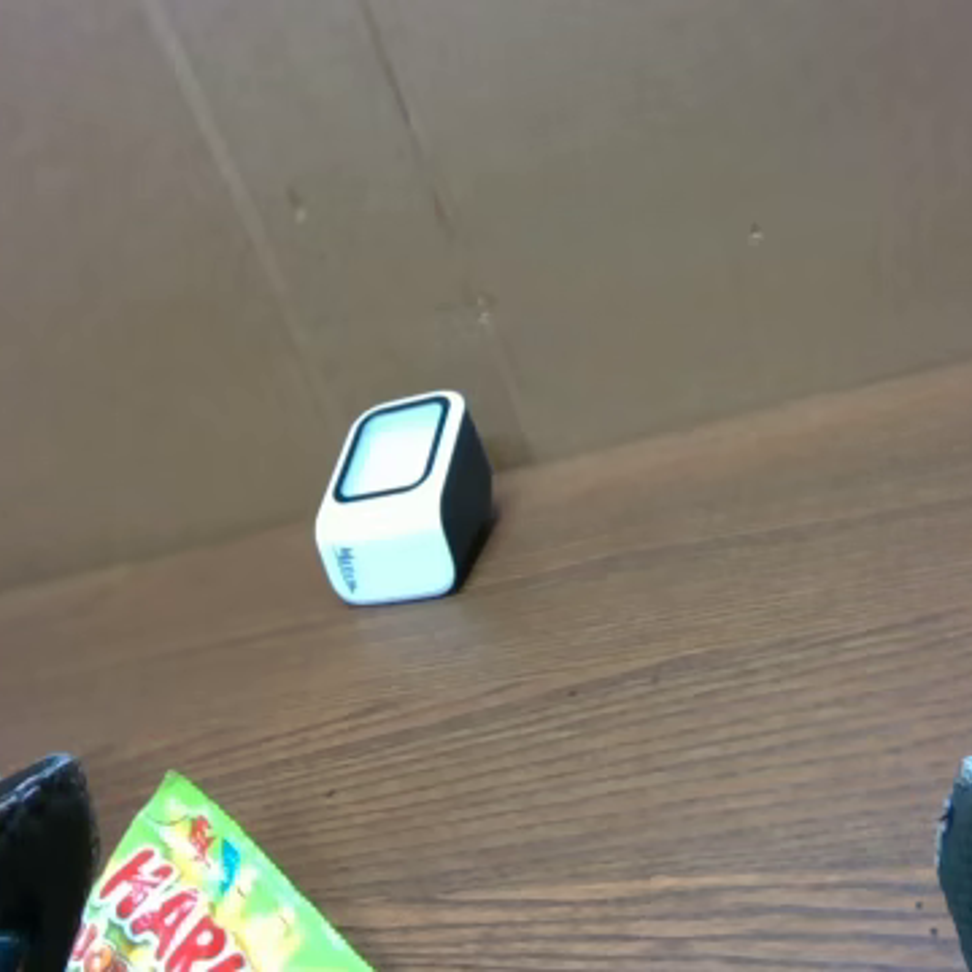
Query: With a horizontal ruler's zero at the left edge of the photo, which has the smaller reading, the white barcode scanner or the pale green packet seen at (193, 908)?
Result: the pale green packet
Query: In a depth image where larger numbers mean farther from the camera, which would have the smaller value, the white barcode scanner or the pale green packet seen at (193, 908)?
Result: the pale green packet
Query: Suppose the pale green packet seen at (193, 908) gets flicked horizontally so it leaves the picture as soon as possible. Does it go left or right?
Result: left
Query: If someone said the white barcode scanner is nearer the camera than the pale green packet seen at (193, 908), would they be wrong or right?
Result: wrong
